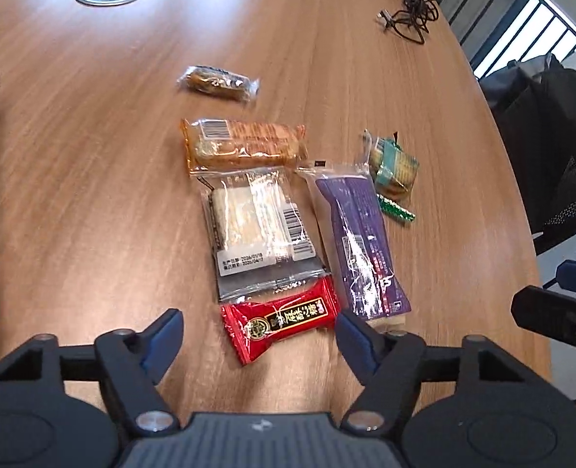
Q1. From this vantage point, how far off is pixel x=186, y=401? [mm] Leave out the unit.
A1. 177

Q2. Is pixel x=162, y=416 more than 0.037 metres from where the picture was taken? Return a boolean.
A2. true

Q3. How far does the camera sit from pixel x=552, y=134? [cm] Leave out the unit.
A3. 56.6

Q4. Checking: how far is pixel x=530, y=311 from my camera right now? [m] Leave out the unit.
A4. 0.137

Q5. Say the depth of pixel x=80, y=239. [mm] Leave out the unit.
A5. 198

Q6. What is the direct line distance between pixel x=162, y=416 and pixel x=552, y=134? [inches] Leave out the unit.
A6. 31.1

